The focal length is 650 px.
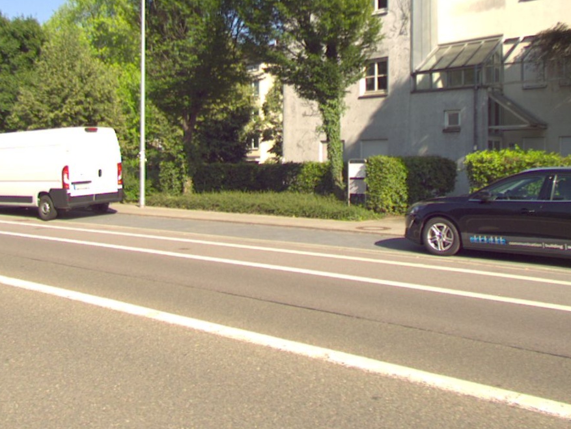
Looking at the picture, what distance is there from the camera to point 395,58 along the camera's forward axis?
2198 centimetres

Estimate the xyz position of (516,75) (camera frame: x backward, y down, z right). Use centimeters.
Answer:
(-2067, -427, 726)

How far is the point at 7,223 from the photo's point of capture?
17.0m

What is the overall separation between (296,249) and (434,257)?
2473mm

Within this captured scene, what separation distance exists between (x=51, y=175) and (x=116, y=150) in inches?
80.2

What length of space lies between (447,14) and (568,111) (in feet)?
17.3

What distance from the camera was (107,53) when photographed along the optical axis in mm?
48108

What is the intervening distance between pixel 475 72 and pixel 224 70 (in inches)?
304

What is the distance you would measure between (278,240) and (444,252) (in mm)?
3495

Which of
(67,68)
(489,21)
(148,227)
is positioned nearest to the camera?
(148,227)

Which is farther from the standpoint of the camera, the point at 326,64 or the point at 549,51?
the point at 549,51

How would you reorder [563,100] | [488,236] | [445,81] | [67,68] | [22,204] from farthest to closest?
[67,68] > [445,81] > [563,100] > [22,204] > [488,236]

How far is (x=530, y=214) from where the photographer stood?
9.99m

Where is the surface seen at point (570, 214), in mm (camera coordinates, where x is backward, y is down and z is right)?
(-9818, -16, 4131)

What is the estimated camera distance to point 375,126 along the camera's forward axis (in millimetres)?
22831

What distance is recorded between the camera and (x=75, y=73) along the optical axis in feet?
106

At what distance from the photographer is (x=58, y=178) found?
56.0 feet

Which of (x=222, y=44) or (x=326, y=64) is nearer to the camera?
(x=326, y=64)

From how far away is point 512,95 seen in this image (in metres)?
20.8

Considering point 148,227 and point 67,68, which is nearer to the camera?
point 148,227

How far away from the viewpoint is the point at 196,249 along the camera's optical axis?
456 inches

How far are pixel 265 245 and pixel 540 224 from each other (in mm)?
4807

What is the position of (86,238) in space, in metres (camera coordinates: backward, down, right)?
(-13.24, 0.49, -4.10)
